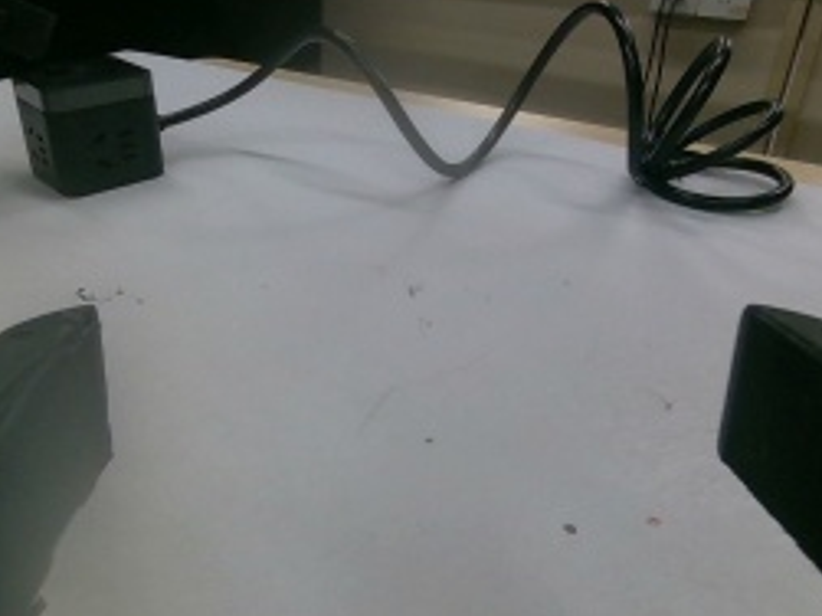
Input: Estimate the cube's real width, not how big it looks in the image.
Output: 70 mm
